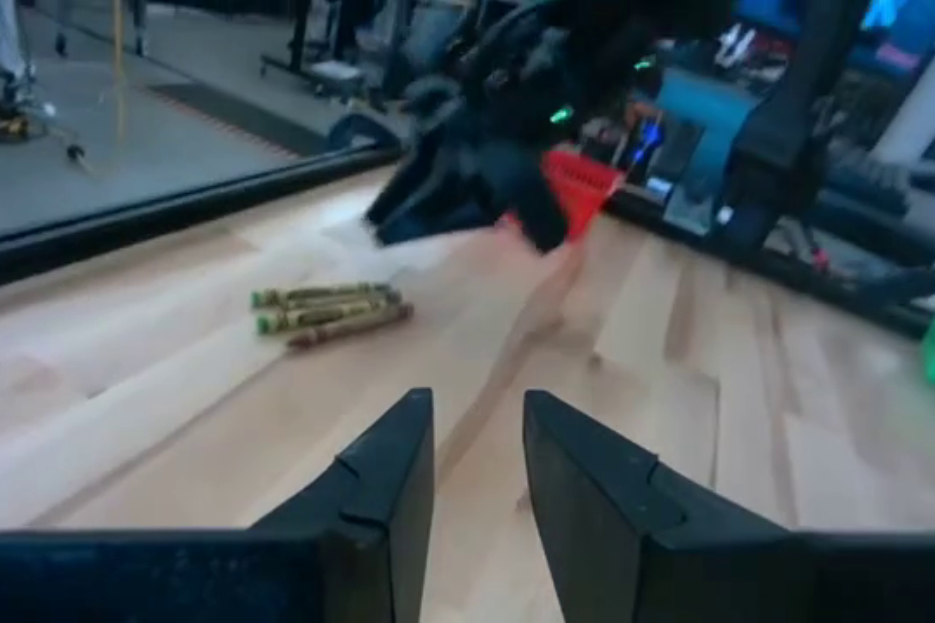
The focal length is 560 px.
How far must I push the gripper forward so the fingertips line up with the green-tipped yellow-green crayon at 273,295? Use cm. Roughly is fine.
Still 21 centimetres.
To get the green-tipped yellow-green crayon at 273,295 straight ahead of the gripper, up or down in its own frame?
Move down.
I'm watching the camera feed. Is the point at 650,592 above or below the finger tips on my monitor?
In the frame, the point at 650,592 is below the finger tips.
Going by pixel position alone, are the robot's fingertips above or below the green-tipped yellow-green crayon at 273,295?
In the image, the robot's fingertips are below the green-tipped yellow-green crayon at 273,295.
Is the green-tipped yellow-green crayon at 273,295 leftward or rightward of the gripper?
Easy: left.
